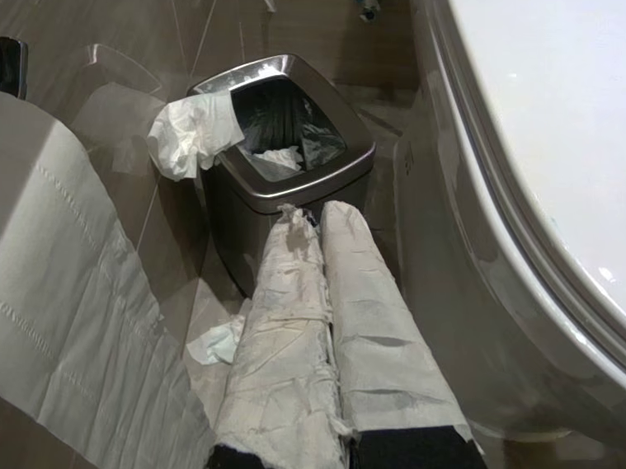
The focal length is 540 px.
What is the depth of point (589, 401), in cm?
38.1
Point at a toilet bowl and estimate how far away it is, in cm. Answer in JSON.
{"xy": [593, 166], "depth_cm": 38.5}
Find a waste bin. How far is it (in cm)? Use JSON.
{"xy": [326, 171], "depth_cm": 59.5}
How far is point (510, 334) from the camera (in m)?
0.472
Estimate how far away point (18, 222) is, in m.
0.185
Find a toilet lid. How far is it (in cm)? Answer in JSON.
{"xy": [623, 53], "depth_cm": 45.0}
